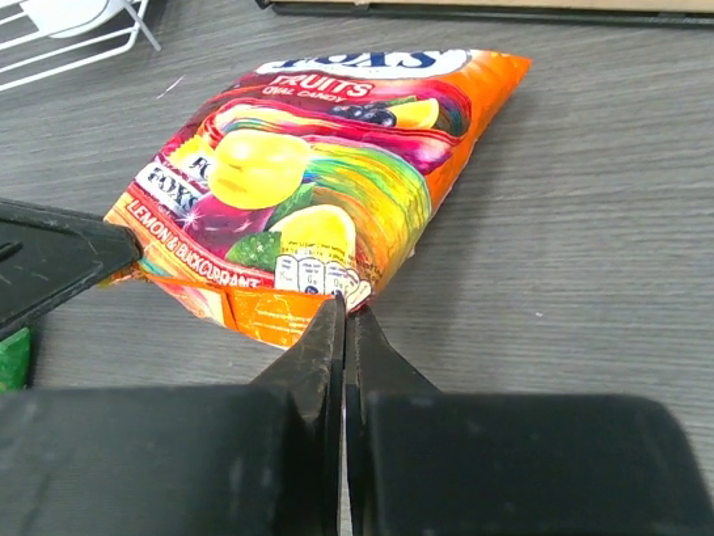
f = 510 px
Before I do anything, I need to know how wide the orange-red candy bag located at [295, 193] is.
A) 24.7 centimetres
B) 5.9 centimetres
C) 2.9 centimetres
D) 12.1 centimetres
D) 12.1 centimetres

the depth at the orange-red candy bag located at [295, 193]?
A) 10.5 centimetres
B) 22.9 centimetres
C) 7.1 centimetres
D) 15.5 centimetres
D) 15.5 centimetres

